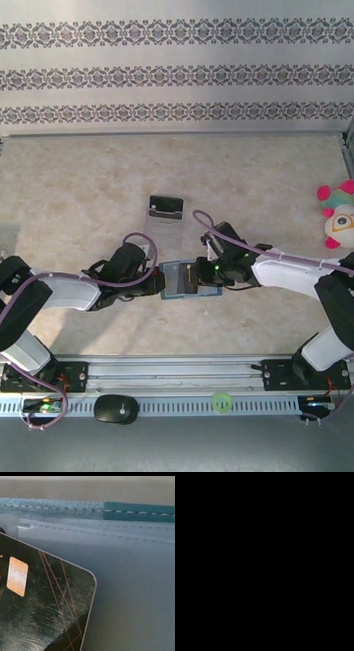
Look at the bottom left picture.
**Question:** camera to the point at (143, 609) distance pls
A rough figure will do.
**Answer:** 9cm

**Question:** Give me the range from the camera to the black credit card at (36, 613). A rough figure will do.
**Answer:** 9cm

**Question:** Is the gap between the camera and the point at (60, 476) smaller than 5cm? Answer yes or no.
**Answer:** no

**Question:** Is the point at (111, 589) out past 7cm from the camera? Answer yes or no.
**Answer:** yes

